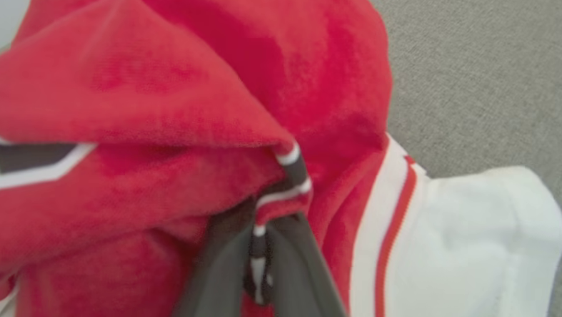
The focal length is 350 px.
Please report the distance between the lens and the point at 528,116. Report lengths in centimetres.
About 19.3 cm from the camera.

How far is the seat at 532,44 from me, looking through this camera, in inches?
Maybe 8.5 in.

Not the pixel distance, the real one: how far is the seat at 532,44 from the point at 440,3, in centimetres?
roughly 5.6 cm

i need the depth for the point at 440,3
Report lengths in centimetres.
That's 22.8 cm.

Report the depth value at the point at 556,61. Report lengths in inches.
Approximately 8.4 in.

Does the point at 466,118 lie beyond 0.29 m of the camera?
No.

